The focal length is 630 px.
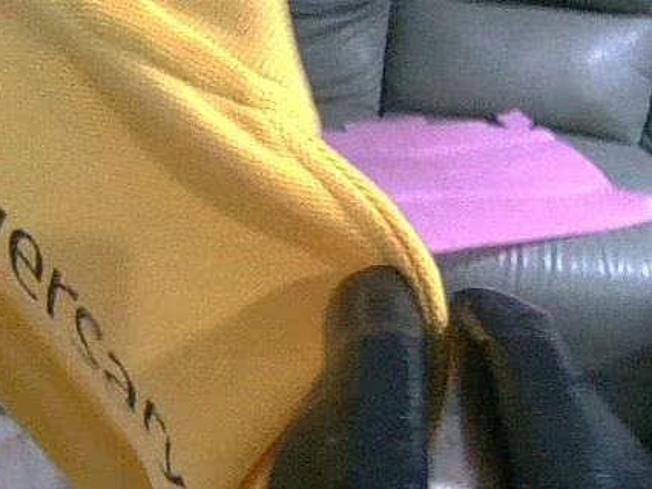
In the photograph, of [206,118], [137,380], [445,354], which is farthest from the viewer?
[137,380]

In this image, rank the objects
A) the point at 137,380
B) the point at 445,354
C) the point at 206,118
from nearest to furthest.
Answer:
the point at 445,354
the point at 206,118
the point at 137,380

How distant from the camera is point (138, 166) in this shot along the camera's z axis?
0.431 feet

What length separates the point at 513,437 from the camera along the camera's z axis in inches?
2.40

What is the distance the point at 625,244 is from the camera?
80.8 centimetres

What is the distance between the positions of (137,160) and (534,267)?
741 millimetres

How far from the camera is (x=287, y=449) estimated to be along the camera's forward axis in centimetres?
6.6

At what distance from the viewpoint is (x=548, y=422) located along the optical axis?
61mm

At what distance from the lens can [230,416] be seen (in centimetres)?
12.1

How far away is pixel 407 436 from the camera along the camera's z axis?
62 mm

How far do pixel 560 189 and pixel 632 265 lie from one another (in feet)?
0.554

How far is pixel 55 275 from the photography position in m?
0.158

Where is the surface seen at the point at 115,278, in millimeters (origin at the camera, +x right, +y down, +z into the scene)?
(-47, 8, 144)

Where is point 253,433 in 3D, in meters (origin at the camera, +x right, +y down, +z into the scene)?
(-0.013, 0.035, 0.114)

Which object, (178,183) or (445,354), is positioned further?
(178,183)

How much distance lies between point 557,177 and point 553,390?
3.060 feet

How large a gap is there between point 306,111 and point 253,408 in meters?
0.056

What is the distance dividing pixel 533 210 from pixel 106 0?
0.806 meters

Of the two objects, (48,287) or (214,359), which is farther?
(48,287)

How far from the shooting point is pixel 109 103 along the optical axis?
0.132 metres

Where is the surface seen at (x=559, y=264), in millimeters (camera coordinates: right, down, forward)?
(311, 26, 802)

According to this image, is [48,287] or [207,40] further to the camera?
[48,287]
